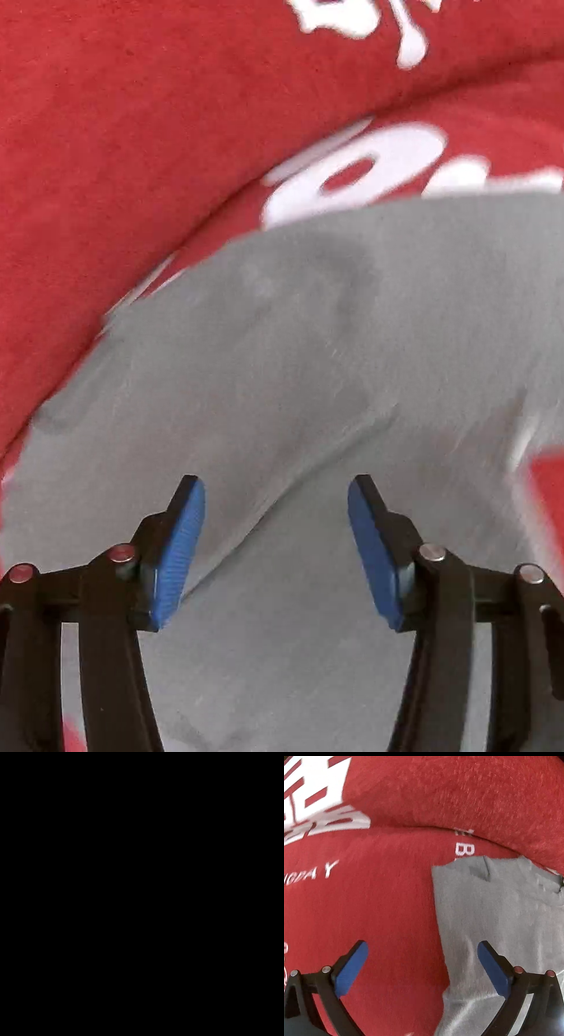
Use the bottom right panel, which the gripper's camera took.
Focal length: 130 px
Looking at this photo, what's the depth of the small grey garment at (503, 919)?
A: 123.4 centimeters
B: 15.9 centimeters
C: 62.3 centimeters
D: 31.5 centimeters
B

What distance separates the surface at (445, 853) from the camera?
A: 21.2 centimeters
B: 14.4 centimeters
C: 6.6 centimeters
D: 9.8 centimeters
A

Depth ordering question: the surface at (482, 864) in front of the surface at (475, 912) relative to the camera?
A: No
B: Yes
A

